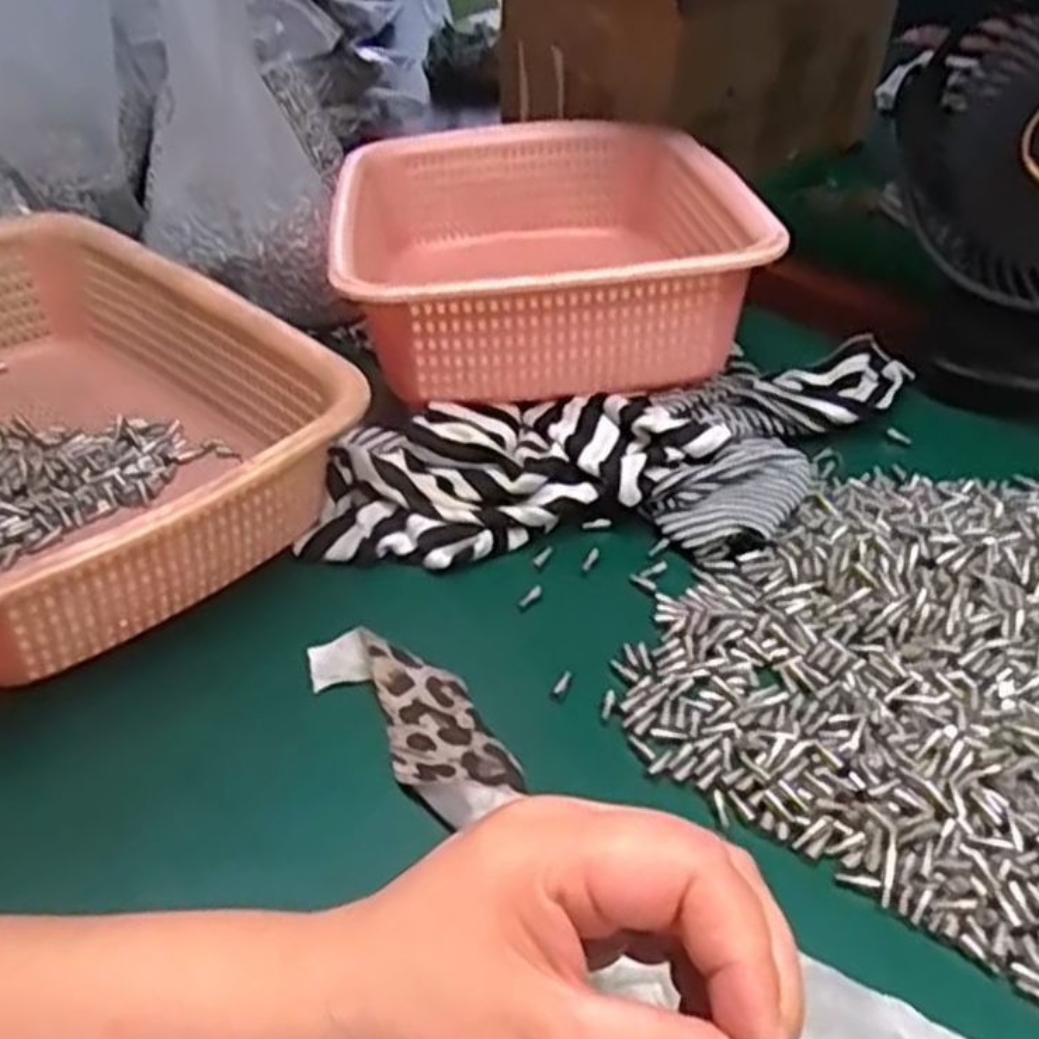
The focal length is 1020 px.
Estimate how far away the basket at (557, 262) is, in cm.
58.0
